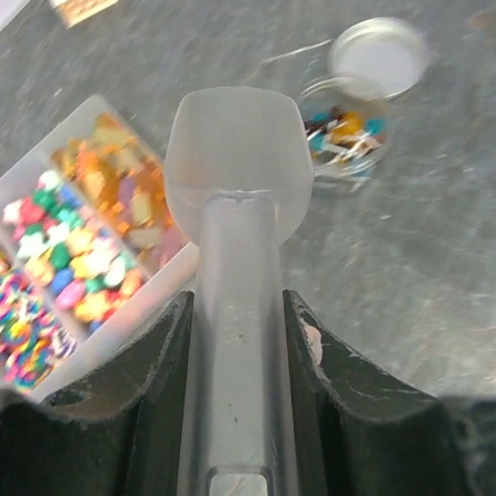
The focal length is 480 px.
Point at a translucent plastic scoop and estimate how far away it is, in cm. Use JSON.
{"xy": [239, 167], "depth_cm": 16.8}
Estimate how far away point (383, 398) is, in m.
0.071
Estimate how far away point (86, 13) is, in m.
0.525
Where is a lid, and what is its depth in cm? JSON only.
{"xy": [380, 50], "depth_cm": 44.7}
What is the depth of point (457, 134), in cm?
41.0
